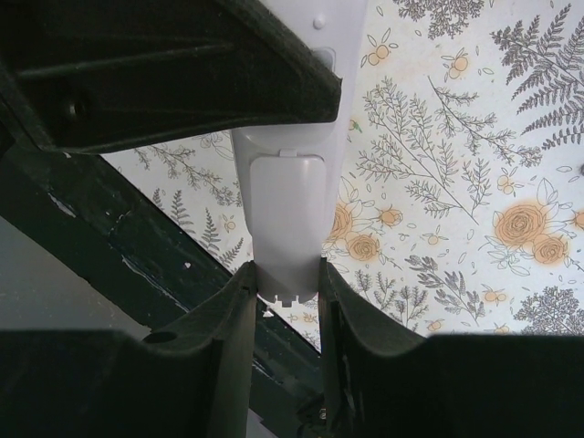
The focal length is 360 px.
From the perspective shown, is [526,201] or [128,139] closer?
[128,139]

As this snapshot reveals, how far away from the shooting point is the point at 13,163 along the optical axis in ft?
1.062

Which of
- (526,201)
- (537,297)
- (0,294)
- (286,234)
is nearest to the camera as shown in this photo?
(286,234)

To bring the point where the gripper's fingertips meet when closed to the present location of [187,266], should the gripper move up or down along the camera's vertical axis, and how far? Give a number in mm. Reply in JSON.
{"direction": "down", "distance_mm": 25}

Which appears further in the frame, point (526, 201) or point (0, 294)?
point (0, 294)

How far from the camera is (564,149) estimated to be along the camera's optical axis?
0.292m

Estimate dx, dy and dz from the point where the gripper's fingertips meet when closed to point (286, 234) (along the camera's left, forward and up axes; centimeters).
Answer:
(0.1, -2.0, 1.5)

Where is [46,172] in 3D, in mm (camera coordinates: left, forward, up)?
(226, 326, 46)

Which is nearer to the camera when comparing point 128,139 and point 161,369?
point 161,369

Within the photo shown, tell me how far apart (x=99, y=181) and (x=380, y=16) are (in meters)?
0.276

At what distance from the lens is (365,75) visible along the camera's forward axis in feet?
0.912

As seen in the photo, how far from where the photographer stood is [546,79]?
0.272 metres

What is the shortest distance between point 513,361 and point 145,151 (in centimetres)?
32.4

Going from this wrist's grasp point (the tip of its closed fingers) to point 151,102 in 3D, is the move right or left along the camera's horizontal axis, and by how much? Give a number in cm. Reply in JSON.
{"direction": "left", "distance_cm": 3.8}

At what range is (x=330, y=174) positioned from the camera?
4.87 inches

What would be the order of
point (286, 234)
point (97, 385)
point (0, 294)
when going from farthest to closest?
1. point (0, 294)
2. point (286, 234)
3. point (97, 385)

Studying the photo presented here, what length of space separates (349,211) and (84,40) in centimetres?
26.1

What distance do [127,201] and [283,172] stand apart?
0.868 ft

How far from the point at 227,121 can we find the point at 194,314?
55mm

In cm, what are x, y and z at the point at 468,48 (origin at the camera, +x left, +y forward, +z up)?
(-13.2, 26.7, 13.1)

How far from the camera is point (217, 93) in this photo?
0.322ft

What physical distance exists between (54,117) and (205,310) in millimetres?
62

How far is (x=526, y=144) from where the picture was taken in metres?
0.292

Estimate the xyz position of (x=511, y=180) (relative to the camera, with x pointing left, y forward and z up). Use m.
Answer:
(-0.188, 0.304, 0.037)

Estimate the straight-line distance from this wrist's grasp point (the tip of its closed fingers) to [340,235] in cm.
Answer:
19.0

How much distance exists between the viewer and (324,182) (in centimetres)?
12.3

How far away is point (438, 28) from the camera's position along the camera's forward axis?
0.262 meters
